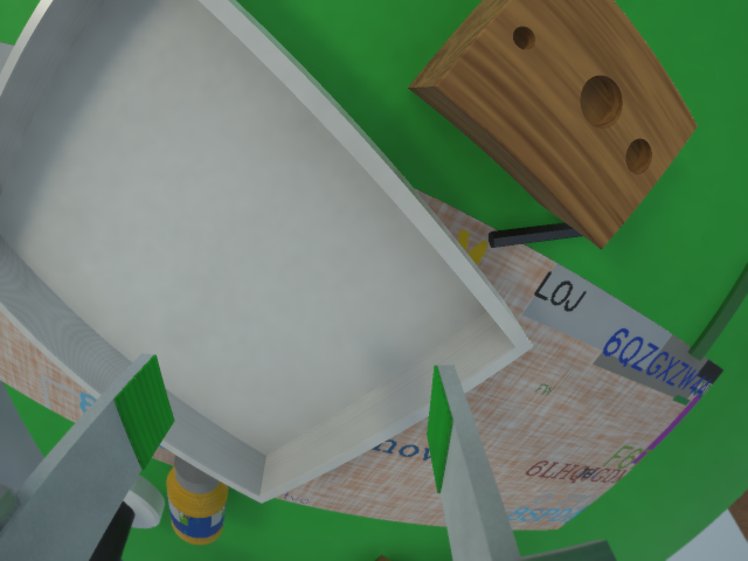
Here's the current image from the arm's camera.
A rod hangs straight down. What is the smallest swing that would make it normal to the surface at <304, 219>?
about 0 degrees

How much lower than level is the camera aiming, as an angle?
about 62 degrees

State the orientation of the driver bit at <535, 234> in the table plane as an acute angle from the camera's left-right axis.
about 7 degrees

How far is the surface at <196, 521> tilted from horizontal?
about 12 degrees

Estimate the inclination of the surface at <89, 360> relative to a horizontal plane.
about 90 degrees

